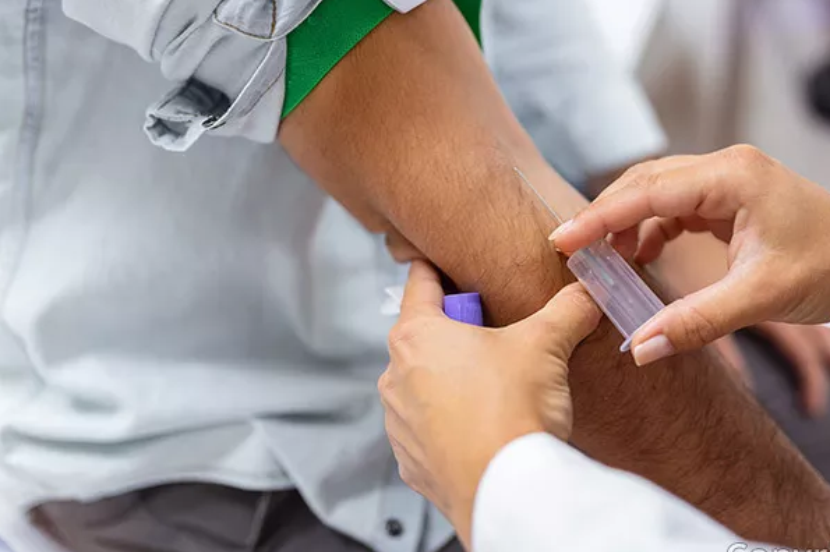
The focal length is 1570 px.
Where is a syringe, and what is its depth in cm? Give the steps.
Pixel: (608, 280)
Opposite edges: (516, 167), (643, 324)
Size in the image = √((643 - 516)² + (324 - 167)²) = 202 px
Actual size ≈ 9.1 cm
Distance from the camera = focal length · actual size / size in the image = 1570 · 9.1 / 202 = 70.7 cm
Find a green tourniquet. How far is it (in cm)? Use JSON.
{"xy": [371, 10], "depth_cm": 70.8}
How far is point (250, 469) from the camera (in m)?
0.79
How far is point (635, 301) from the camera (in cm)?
70.3
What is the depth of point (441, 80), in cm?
73.9
